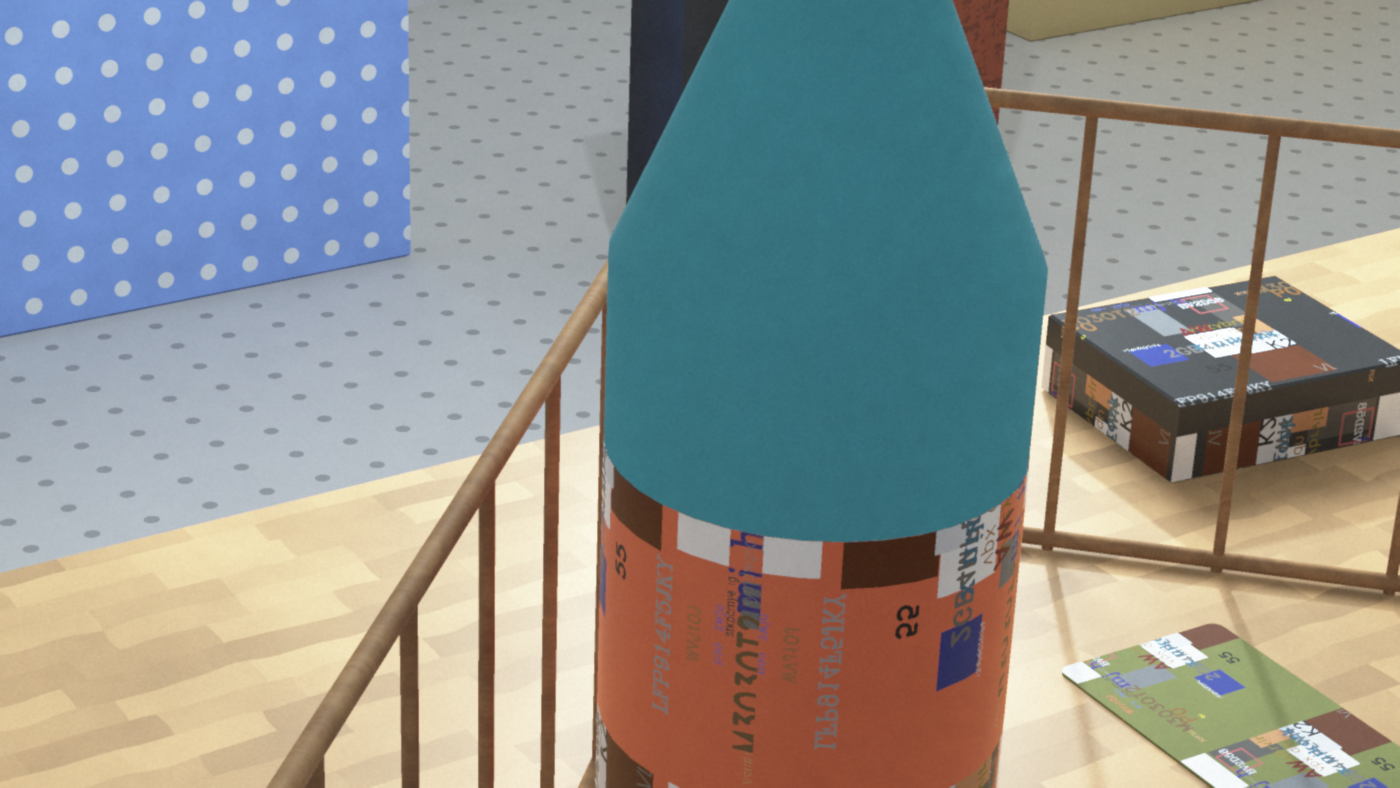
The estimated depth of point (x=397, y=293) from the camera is 301 cm.
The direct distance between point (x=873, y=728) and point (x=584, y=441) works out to 36 cm.
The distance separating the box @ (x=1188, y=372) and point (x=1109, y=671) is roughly 14 cm.
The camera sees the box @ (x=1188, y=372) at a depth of 81 cm.
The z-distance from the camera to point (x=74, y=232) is 286 cm.
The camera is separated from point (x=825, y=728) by 46 cm.
